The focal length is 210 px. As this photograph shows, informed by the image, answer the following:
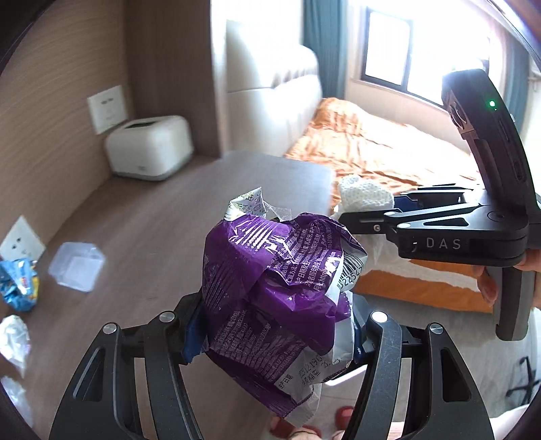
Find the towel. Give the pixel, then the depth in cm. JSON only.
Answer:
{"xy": [365, 195], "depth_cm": 16.0}

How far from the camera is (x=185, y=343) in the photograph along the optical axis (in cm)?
6.2

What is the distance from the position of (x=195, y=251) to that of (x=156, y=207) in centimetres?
11.4

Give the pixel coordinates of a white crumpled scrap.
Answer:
(13, 338)

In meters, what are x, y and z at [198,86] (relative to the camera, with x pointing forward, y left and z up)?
(0.279, 0.122, 0.237)

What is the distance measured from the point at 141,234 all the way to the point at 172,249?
59 millimetres

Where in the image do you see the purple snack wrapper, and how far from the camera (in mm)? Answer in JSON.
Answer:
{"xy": [277, 291], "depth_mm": 66}

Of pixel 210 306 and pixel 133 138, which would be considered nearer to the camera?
pixel 210 306

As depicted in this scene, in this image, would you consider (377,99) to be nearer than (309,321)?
No

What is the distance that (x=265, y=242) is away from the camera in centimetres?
7.7

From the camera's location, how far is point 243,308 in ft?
0.227

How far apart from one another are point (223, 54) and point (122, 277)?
36.3 centimetres

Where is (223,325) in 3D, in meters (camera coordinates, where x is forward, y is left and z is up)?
(0.071, 0.018, -0.038)

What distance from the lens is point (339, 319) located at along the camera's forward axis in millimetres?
66

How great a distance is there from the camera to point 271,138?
2.114 ft

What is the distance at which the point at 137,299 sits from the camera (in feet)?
0.571

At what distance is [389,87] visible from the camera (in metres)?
1.599

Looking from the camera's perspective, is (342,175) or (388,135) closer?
(342,175)

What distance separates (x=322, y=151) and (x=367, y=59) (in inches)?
66.01

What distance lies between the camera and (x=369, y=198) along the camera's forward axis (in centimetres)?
15.6
